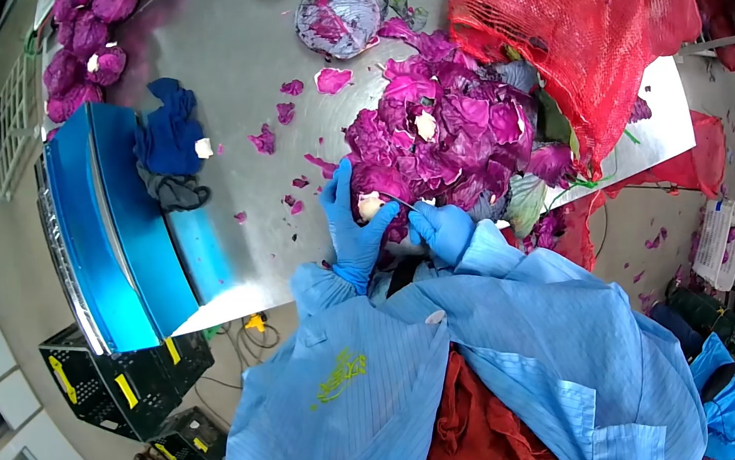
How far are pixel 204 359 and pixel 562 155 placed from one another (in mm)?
1365

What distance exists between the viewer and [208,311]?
0.585m

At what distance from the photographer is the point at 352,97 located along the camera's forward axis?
503 mm

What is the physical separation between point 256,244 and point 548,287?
48.6cm

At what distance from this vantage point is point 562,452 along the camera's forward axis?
12.3 cm

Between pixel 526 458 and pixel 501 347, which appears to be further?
pixel 501 347

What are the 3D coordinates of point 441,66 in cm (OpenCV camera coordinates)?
(12.7, -28.1, 47.0)

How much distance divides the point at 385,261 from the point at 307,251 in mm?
142

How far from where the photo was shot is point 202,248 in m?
0.571

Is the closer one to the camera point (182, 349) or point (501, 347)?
point (501, 347)

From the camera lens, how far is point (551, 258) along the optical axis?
37.2 cm

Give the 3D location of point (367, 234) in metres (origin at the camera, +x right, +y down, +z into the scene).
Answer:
(0.001, 0.006, 0.418)

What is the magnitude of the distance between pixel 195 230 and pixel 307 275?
0.315 m

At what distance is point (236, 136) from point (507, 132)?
0.470m

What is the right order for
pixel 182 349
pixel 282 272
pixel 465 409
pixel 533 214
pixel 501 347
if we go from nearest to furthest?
pixel 465 409 → pixel 501 347 → pixel 533 214 → pixel 282 272 → pixel 182 349

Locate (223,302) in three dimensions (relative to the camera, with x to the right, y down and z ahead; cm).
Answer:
(-29.7, 14.9, 58.2)

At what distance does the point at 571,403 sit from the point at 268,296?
54.2cm

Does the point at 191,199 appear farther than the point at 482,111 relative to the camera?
Yes

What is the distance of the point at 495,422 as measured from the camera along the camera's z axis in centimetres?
15.4

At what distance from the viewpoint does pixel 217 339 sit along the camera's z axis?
144.7 cm

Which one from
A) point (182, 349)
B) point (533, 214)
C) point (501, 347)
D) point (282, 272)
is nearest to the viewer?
point (501, 347)

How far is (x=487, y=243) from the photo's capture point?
1.225ft

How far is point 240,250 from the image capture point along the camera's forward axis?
563mm
